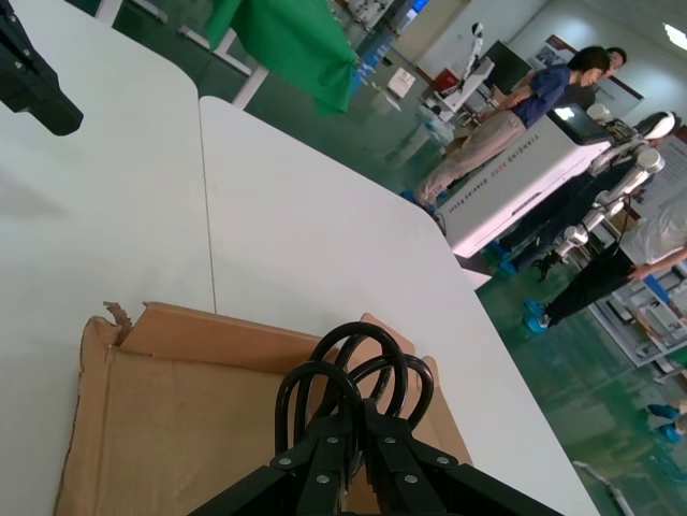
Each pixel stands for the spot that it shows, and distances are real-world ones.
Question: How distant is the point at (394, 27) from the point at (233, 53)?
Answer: 3.0 m.

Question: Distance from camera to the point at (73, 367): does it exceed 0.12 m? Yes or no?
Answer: Yes.

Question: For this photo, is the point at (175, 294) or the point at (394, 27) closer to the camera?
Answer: The point at (175, 294).

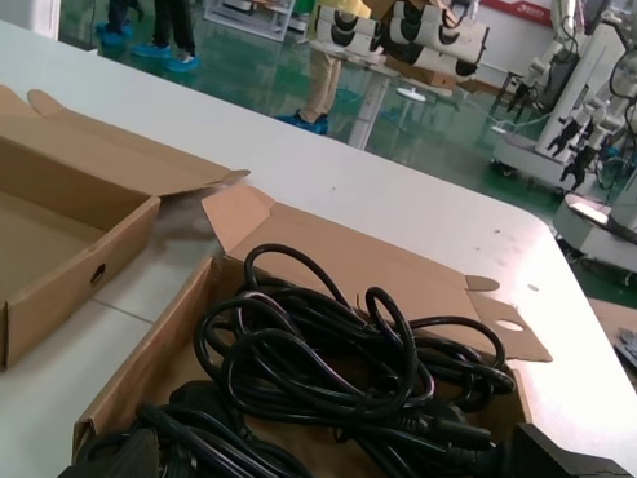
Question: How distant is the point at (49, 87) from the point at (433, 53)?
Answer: 1.3 m.

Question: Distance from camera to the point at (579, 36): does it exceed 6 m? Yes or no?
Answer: No.

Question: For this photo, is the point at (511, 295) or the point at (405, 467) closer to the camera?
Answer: The point at (405, 467).

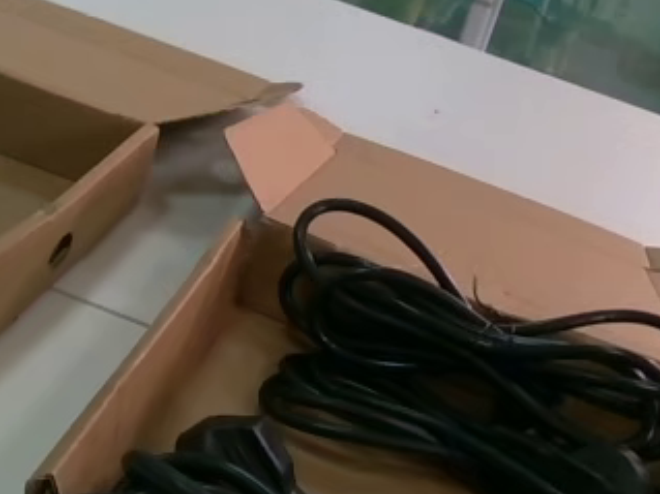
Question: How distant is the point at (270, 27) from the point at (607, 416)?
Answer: 0.5 m.

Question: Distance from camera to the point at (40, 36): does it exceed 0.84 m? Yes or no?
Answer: No.

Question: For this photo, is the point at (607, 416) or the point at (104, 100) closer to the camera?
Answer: The point at (607, 416).

